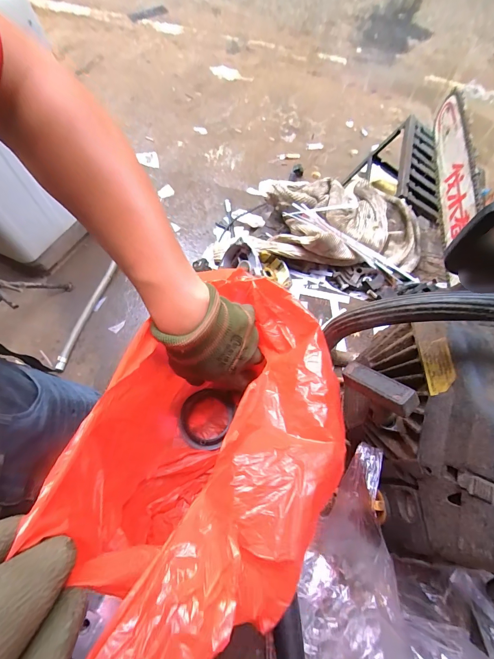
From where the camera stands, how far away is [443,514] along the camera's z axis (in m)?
0.253

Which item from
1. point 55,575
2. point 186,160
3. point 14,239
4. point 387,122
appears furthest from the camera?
point 387,122

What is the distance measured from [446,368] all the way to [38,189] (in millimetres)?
1661

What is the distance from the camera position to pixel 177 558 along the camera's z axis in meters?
0.157

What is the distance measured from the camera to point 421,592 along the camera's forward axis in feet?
1.009

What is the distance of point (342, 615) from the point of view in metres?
0.324

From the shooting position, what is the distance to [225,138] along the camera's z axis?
7.400 ft

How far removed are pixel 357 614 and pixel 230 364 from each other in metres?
0.291

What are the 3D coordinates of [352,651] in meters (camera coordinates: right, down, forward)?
(0.105, 0.321, 0.311)

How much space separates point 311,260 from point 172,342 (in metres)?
0.315

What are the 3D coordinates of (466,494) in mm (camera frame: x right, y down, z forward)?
(167, 126, 237)

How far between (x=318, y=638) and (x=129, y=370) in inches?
12.90

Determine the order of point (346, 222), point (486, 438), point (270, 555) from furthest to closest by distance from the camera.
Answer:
1. point (346, 222)
2. point (486, 438)
3. point (270, 555)

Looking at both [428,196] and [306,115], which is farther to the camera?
[306,115]

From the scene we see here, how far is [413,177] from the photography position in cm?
93.1

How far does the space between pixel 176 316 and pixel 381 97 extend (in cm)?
267.3

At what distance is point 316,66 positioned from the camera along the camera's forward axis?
2.240 meters

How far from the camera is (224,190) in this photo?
71.29 inches

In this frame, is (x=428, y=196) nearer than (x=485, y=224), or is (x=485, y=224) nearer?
(x=485, y=224)

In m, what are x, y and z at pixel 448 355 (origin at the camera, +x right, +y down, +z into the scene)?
(0.180, 0.023, 0.277)

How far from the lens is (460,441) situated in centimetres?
24.7

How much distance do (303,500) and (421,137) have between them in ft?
3.867

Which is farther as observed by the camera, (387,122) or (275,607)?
(387,122)
